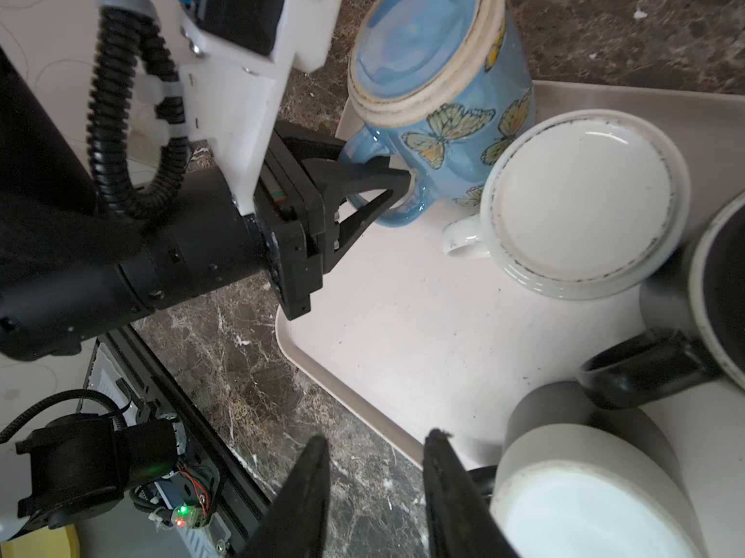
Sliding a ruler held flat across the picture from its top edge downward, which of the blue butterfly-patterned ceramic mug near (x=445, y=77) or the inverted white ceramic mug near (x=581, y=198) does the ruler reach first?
The blue butterfly-patterned ceramic mug.

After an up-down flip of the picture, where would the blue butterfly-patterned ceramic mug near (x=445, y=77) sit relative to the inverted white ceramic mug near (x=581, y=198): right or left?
Left.

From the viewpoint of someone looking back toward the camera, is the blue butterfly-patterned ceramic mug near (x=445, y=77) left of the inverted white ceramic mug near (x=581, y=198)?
No.

